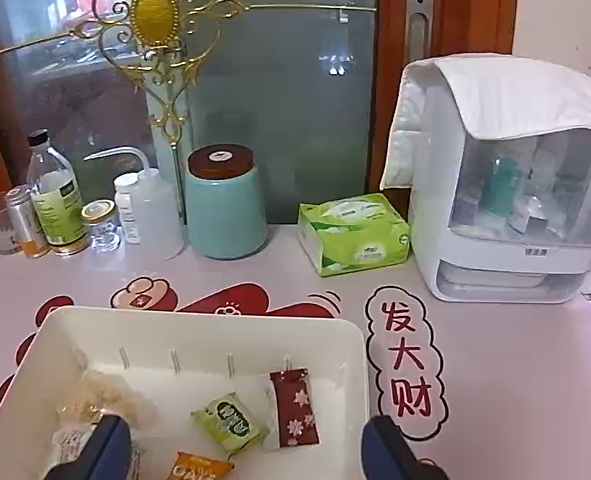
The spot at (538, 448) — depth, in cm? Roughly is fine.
37
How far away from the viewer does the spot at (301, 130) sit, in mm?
638
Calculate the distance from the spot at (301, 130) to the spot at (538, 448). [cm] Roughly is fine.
52
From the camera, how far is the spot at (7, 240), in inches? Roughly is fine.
24
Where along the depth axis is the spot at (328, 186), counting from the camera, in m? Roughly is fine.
0.69
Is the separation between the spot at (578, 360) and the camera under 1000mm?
Yes.
